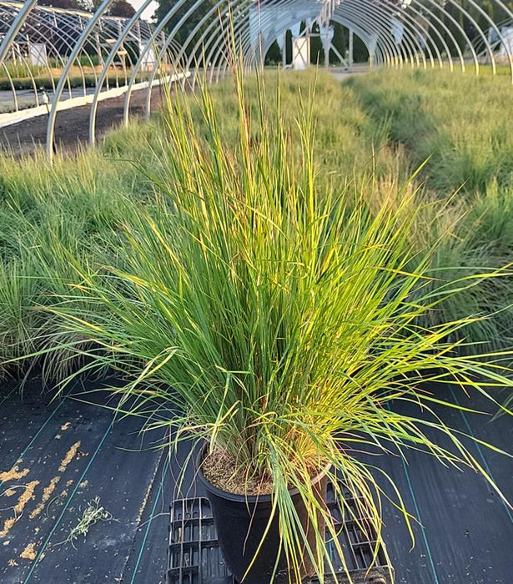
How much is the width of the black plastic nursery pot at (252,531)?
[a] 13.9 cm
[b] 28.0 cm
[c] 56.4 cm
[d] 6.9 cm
b
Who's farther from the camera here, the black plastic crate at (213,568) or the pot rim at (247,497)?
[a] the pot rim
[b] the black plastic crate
b
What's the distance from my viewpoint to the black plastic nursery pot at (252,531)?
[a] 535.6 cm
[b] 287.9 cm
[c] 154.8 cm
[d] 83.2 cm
c
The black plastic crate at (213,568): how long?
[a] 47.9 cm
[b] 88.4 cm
a
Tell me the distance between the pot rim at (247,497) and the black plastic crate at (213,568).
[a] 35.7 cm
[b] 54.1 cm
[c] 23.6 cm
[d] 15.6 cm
a
